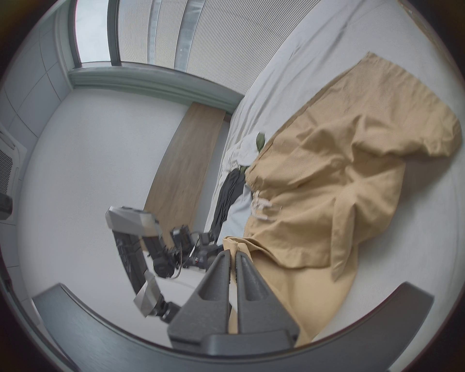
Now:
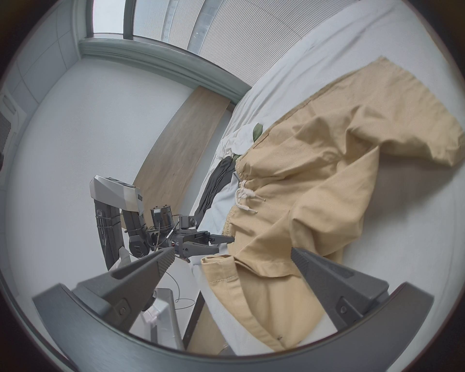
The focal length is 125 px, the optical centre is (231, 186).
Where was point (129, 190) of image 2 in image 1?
[145, 217]
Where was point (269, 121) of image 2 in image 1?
[270, 130]
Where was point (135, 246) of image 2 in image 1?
[160, 268]
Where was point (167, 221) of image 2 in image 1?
[187, 240]
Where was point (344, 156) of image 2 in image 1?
[351, 163]
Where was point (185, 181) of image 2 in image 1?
[195, 197]
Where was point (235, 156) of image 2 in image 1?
[242, 167]
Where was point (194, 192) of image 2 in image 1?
[205, 206]
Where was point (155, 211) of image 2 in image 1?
[174, 233]
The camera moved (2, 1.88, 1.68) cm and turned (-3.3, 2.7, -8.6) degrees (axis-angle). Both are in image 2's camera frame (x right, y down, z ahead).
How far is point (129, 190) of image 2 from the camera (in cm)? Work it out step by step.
Same point in image 1: (145, 217)
Lens distortion: too large to triangulate
Depth by eye ≈ 26.2 cm
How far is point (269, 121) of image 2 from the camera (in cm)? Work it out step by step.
Same point in image 1: (270, 130)
Lens distortion: too large to triangulate
Depth by eye ≈ 39.6 cm
